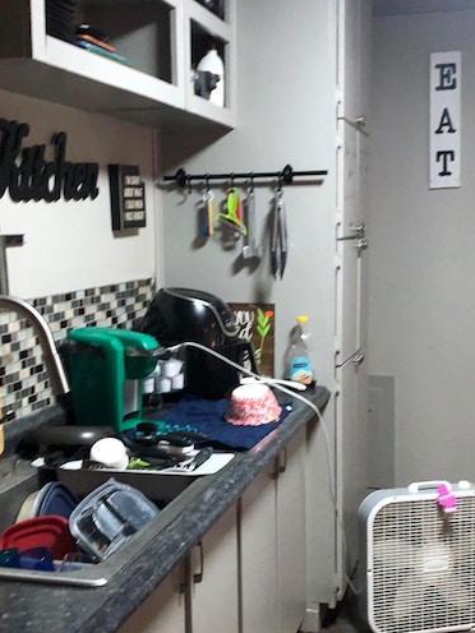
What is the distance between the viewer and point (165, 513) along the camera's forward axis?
1.61m

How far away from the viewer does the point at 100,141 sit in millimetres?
2510

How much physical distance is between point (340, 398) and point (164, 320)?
647mm

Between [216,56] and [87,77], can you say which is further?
[216,56]

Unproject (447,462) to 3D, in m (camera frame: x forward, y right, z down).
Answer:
(3.84, 0.94, 0.65)

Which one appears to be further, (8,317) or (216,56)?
(216,56)

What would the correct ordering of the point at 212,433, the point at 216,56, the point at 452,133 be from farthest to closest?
the point at 452,133
the point at 216,56
the point at 212,433

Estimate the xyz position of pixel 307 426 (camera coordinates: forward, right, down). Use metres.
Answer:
(2.78, 0.22, 0.36)

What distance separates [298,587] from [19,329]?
4.04 feet

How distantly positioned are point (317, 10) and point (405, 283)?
4.82 ft

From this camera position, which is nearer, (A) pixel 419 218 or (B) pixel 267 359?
(B) pixel 267 359

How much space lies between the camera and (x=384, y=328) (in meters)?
3.87

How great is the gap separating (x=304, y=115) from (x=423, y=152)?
117 cm

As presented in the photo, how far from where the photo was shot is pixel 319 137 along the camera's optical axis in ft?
8.93

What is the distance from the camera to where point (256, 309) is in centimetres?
284

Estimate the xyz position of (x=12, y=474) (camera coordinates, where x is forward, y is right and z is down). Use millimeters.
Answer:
(1858, -484, 339)

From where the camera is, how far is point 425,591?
278 centimetres

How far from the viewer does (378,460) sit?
3.88m

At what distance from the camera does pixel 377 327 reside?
388cm

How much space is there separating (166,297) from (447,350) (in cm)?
165

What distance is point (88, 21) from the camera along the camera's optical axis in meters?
2.33

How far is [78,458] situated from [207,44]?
1.45m

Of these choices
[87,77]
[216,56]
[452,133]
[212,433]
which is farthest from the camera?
[452,133]
